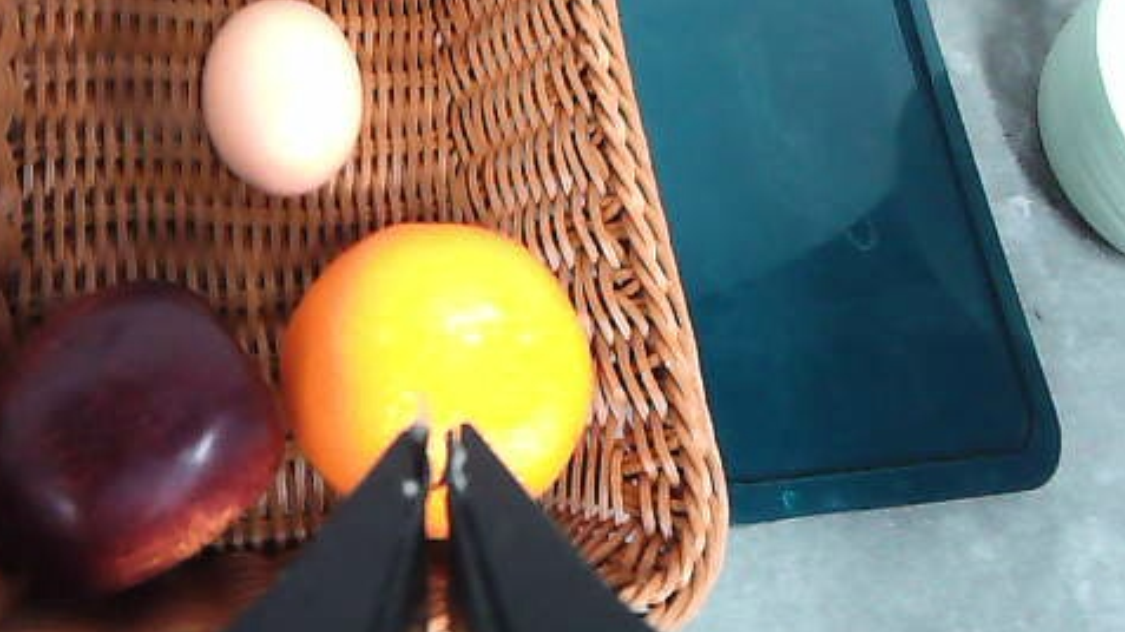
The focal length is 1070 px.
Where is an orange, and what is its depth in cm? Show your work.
Position in the image: (435, 326)
Edge pixels: (299, 303), (575, 441)
Span in pixels = sqrt((575 - 299)^2 + (441 - 303)^2) = 309 px
Physical span ≈ 7.5 cm
Depth = focal length * physical span / span in pixels = 1070 * 7.5 / 309 = 26.0 cm
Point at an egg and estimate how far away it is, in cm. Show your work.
Position in the image: (284, 95)
Edge pixels: (201, 96), (362, 96)
Span in pixels = 362 - 201 = 161 px
Physical span ≈ 4.3 cm
Depth = focal length * physical span / span in pixels = 1070 * 4.3 / 161 = 28.6 cm
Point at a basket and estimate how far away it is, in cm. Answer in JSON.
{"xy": [27, 166], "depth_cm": 28.9}
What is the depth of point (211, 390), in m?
0.228
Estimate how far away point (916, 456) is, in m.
0.369
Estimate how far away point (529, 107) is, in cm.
32.0
